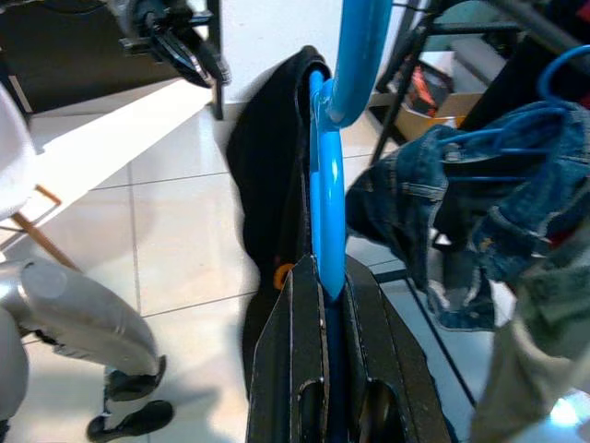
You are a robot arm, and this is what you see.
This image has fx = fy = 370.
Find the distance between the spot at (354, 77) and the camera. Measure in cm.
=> About 7.1cm.
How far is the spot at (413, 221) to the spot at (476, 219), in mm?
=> About 82mm.
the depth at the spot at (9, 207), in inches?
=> About 31.4in.
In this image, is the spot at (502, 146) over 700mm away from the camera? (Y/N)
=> N.
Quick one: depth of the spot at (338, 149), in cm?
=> About 9.0cm.
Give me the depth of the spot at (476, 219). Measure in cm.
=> About 46.0cm.
